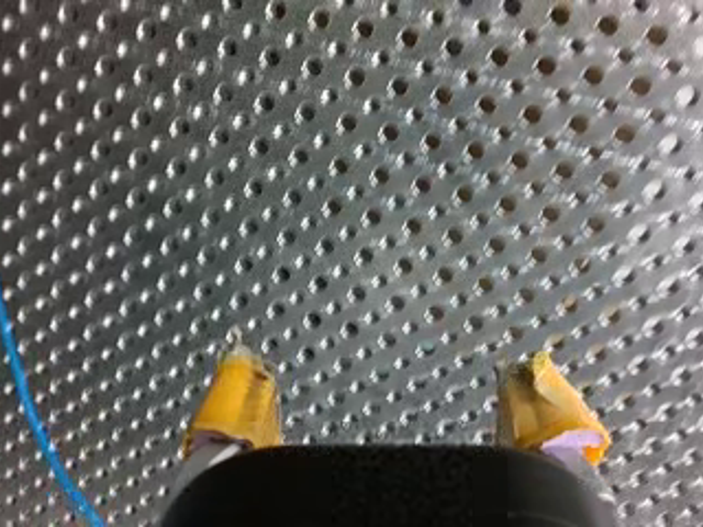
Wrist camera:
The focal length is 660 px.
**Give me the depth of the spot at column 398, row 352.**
33.7 cm

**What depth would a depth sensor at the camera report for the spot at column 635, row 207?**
29.1 cm

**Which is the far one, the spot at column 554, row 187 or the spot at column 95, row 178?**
the spot at column 95, row 178

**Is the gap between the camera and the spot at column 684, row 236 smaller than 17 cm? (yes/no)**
no

